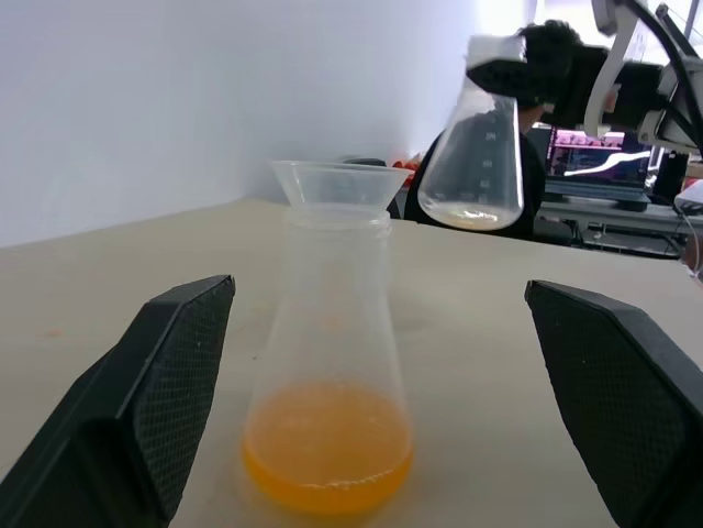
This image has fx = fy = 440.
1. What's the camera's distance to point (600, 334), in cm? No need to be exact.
Roughly 7 centimeters.
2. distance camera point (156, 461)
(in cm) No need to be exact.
It's about 6 centimeters away.
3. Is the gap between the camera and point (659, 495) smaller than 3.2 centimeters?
nope
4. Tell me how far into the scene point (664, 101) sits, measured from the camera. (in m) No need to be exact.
The depth is 0.27 meters.
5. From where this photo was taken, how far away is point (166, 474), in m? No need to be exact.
Close to 0.07 meters.
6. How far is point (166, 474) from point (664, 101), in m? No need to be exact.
Just about 0.34 meters.
